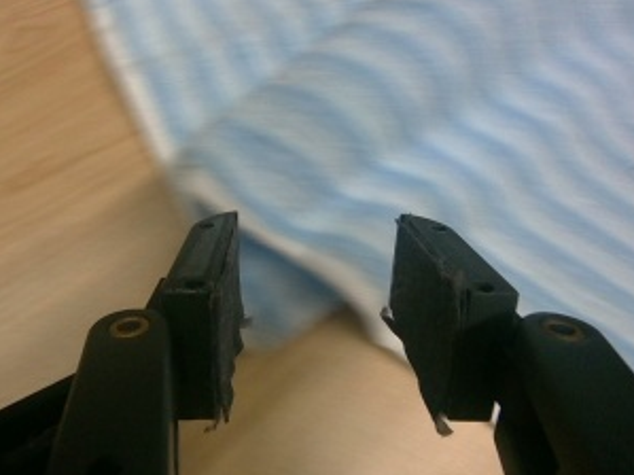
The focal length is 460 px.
At what distance from the camera does pixel column 558, row 43 appear (cm)? 22.8
Now find how far pixel column 39, row 406 is from pixel column 342, row 431. [cm] 11.1
From this vantage point, how far off is pixel column 39, row 406 (cm)? 6.1
How long would a straight line from pixel column 558, row 43 to pixel column 276, row 374 be (cm)? 20.2
